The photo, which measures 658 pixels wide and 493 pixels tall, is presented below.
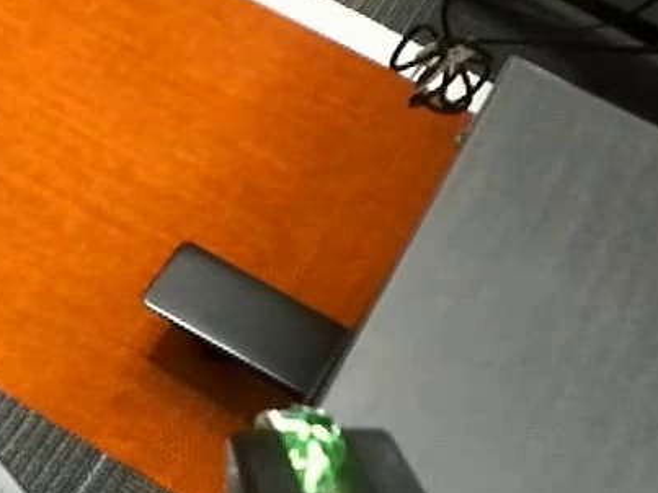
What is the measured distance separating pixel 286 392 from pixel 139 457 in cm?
13.8

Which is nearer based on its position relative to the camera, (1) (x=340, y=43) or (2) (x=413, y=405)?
(2) (x=413, y=405)

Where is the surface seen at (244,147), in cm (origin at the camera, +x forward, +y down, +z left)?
(123.9, -10.0, 8.8)

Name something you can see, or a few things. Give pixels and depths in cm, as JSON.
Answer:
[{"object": "sweet", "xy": [311, 451], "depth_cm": 16.4}]

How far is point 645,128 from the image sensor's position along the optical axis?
0.269 m

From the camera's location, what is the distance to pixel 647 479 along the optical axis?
0.218m

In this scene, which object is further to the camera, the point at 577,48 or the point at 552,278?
the point at 577,48

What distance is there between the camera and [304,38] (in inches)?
53.00

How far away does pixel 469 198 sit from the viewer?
245 millimetres

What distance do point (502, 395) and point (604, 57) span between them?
4.065 feet

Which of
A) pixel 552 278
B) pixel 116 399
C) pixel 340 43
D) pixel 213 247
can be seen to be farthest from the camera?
pixel 340 43

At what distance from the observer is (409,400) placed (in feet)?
0.702

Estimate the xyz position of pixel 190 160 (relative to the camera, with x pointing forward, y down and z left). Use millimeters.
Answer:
(1209, -86, 139)

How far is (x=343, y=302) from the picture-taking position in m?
1.164

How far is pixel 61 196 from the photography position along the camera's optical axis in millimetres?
1140

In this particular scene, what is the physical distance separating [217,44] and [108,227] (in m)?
0.273

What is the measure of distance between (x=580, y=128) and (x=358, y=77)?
108.2 centimetres

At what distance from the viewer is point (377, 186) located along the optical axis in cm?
125.7
